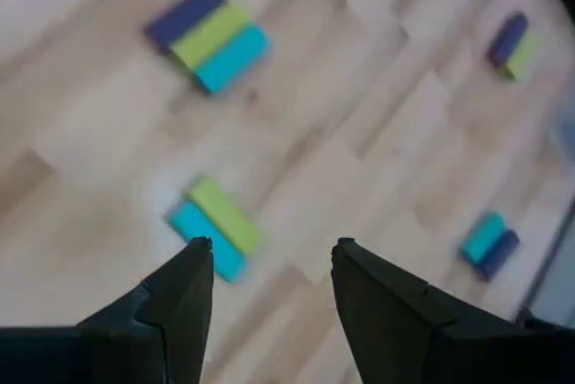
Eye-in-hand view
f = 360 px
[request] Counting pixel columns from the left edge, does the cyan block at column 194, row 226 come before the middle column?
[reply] yes
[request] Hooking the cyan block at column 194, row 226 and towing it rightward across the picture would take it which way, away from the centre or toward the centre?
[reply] toward the centre
